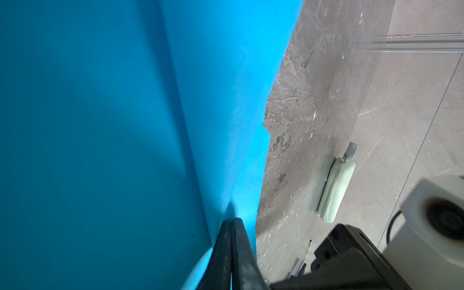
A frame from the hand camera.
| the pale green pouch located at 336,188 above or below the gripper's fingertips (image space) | above |
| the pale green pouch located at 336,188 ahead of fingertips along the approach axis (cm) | 24.4 |
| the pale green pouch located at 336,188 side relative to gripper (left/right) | right |
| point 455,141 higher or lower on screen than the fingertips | higher |
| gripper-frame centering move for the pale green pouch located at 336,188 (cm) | right by 26.7, then down by 19.9 |
